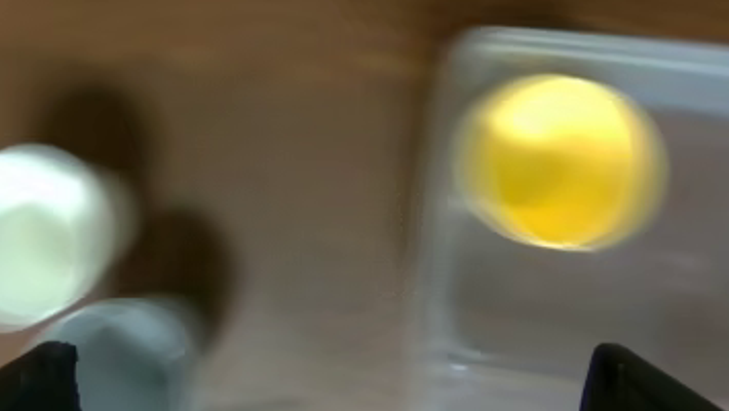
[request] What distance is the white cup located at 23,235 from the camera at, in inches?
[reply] around 13.0 in
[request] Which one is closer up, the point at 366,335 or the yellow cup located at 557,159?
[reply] the yellow cup located at 557,159
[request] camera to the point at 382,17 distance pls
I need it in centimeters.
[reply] around 37.9 cm
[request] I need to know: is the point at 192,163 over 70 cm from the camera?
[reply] no
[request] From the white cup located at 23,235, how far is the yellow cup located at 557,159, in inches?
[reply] around 10.3 in
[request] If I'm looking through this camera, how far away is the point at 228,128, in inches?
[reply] around 14.9 in
